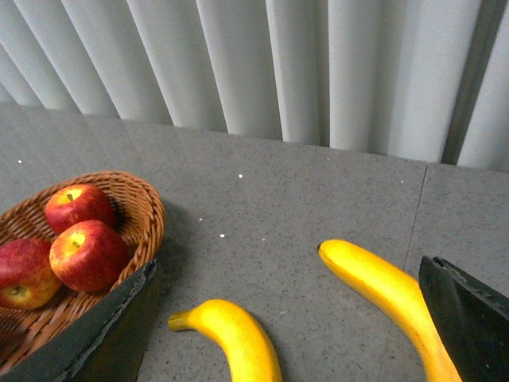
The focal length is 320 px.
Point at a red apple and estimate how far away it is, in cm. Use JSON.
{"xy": [29, 282], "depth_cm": 31.7}
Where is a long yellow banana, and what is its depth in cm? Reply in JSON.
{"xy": [219, 320], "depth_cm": 27.3}
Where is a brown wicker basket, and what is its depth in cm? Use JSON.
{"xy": [25, 329], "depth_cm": 33.4}
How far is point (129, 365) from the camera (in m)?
0.079
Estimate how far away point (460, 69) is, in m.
0.348
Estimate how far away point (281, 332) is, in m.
0.291
